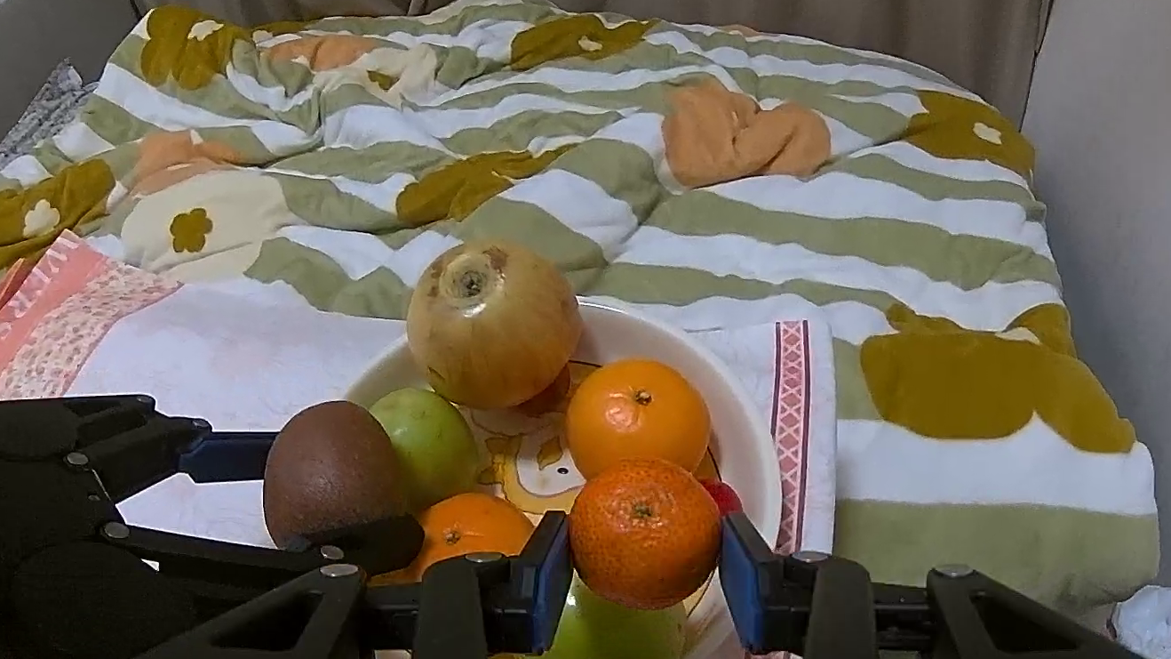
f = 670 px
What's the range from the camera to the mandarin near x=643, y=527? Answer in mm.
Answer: 126 millimetres.
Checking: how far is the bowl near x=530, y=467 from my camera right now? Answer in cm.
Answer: 29.0 centimetres.
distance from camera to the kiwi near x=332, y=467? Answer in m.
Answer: 0.215 metres.
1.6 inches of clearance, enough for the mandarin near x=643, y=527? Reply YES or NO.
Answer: YES.
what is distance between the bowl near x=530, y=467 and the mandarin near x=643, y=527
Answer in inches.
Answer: 6.7 inches.
